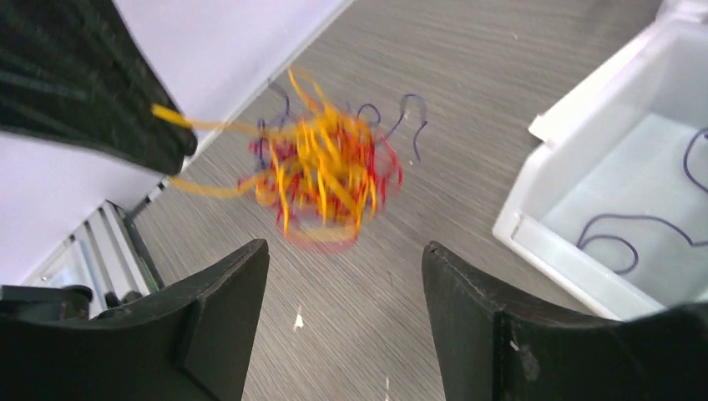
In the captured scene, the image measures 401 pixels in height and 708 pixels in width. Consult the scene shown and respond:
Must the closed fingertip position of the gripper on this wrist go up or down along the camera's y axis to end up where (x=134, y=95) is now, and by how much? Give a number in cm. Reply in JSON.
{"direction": "up", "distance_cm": 5.4}

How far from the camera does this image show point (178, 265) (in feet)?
1.430

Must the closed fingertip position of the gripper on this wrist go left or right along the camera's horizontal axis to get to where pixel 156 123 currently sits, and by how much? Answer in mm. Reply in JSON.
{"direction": "left", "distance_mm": 64}

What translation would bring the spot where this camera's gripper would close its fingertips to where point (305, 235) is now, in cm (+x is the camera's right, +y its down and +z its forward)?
(-4.3, 1.3, 22.9)

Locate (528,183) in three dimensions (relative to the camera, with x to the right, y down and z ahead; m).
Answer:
(0.118, -0.014, 0.239)

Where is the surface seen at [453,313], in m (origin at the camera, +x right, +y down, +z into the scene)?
(0.031, 0.032, 0.106)

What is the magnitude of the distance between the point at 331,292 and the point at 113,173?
437mm

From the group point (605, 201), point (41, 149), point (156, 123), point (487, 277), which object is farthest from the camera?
point (41, 149)

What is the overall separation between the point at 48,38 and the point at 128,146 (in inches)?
1.55

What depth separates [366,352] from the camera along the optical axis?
29.5cm

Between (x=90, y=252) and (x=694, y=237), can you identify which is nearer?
(x=694, y=237)

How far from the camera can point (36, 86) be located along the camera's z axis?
0.112 m

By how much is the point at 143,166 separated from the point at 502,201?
27.3cm

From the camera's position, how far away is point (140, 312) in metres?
0.075

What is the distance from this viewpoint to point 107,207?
561mm

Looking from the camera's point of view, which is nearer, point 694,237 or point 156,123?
point 156,123

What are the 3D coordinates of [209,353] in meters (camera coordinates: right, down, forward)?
(-0.035, 0.037, 0.090)

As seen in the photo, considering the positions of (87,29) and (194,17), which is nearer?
(87,29)

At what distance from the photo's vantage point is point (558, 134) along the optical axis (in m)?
0.235

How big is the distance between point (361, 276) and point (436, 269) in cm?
20.9

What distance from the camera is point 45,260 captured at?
55.4cm

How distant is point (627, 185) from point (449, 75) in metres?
0.212

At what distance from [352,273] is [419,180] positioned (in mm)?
111

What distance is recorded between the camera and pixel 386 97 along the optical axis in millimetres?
430

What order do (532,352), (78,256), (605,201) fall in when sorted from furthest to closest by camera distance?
(78,256), (605,201), (532,352)

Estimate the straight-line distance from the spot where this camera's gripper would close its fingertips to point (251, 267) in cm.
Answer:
3.9

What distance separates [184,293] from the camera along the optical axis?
0.089 m
